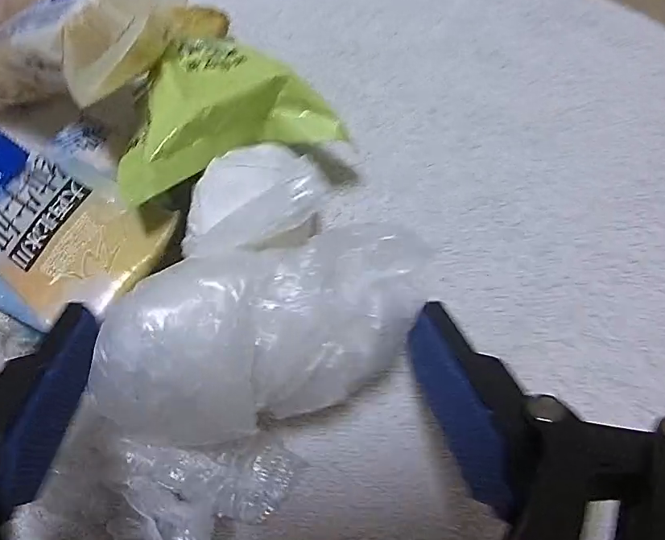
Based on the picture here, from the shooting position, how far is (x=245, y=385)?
105 millimetres

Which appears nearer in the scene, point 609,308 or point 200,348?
point 200,348

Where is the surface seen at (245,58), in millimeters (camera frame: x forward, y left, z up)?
(130, 24, 60)

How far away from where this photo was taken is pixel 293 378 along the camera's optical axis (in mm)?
109

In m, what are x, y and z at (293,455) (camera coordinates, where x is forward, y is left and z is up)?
(0.118, 0.008, -0.047)

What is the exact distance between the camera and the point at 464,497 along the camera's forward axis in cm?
11.2

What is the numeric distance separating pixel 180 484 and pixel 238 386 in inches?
1.43

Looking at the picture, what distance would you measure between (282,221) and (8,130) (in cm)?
13.8

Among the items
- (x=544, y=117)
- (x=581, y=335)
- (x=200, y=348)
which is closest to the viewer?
(x=200, y=348)

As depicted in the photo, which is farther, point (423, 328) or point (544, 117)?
point (544, 117)

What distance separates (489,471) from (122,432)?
8.5 centimetres

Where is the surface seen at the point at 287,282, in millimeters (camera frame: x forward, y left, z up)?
(110, 10, -3)

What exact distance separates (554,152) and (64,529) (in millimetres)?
183

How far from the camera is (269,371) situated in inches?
4.19

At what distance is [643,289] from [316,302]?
0.095m

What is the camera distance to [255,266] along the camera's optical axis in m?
0.111

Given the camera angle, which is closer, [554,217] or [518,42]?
[554,217]

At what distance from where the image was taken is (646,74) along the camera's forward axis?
0.146 metres

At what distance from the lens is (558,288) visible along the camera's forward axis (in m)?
0.128

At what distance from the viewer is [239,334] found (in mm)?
104

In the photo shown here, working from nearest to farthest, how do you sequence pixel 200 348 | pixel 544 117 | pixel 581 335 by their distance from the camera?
pixel 200 348
pixel 581 335
pixel 544 117

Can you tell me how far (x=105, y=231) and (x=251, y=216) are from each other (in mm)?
39

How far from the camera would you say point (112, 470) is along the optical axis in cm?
11.3
